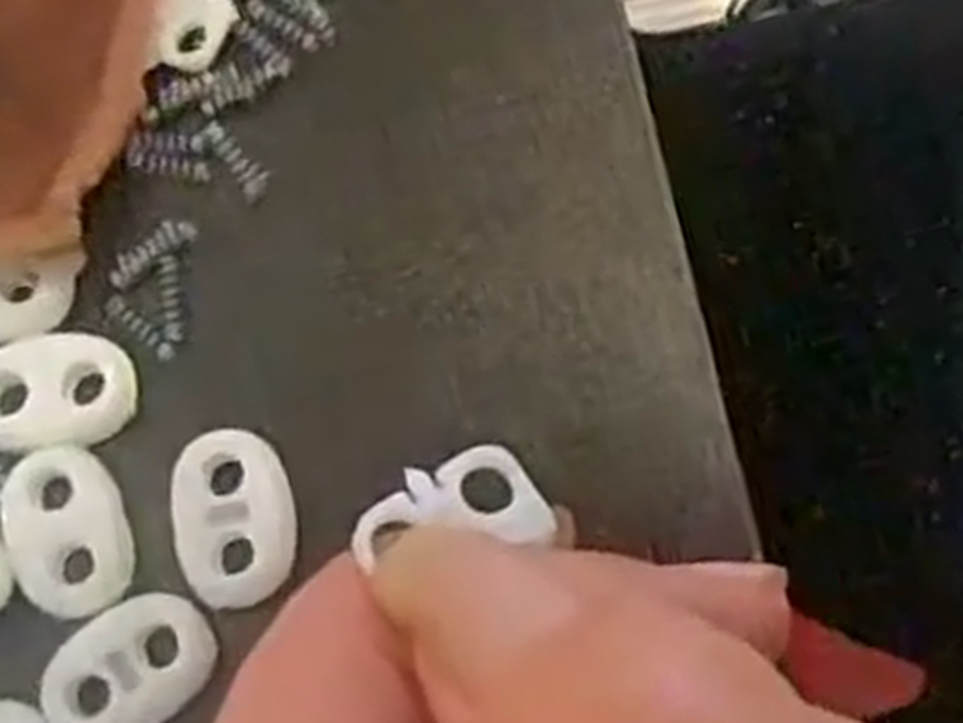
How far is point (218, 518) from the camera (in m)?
0.187
